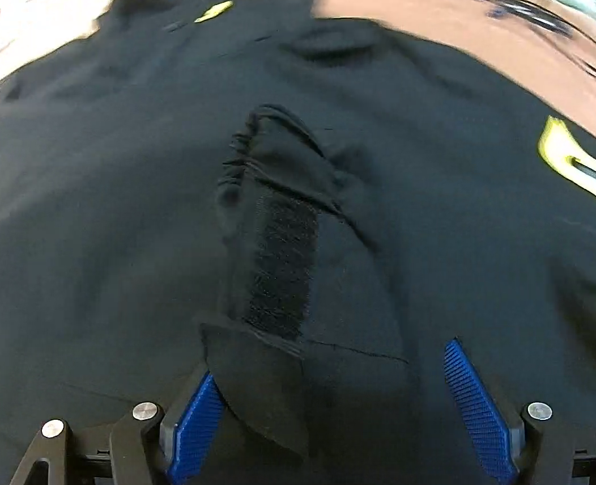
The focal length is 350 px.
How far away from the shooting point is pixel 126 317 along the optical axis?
175 millimetres

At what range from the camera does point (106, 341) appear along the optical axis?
16.9 cm

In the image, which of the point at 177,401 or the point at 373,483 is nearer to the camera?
the point at 177,401

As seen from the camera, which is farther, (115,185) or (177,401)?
(115,185)

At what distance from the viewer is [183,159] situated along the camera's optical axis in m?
0.223

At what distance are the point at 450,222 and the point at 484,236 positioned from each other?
2.1 centimetres

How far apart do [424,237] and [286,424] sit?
0.115 meters

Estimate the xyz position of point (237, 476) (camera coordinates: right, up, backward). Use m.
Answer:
(-0.030, -0.101, -0.129)

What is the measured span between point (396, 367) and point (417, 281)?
1.74 inches

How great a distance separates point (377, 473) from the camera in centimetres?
12.5

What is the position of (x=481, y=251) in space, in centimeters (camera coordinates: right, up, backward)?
(9.6, -0.4, -17.0)

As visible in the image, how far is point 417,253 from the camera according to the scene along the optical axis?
0.173 m

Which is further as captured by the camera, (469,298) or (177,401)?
(469,298)

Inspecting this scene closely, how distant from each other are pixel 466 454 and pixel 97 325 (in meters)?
0.200

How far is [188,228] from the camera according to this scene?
19.9 centimetres

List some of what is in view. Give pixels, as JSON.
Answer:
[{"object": "sleeve cuff", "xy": [265, 377]}]

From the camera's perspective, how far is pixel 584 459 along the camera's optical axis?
1.98 inches

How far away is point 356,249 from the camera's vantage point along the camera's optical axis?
174 millimetres
